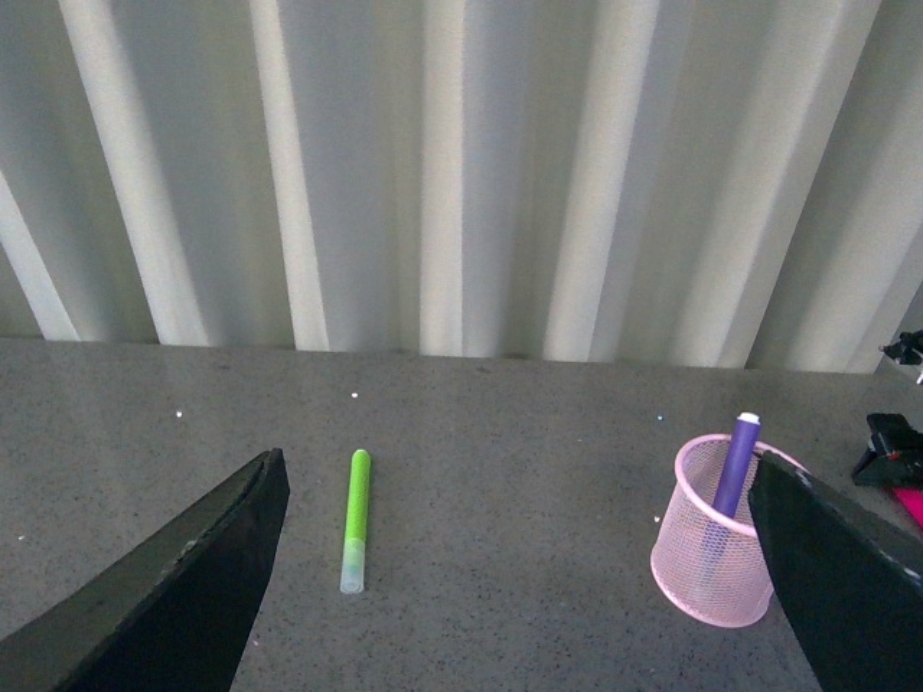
Q1. Which side would I find the green marker near <356, 508> on relative to my fingers, left or right?
A1. left

Q2. Before grasping, in my camera's picture, do I need to go up or down to point straight at the green marker near <356, 508>?
A2. down

Q3. Along the gripper's forward direction, how far do the fingertips have left to the green marker near <356, 508> in centimeters? Leave out the unit.
A3. 25.1

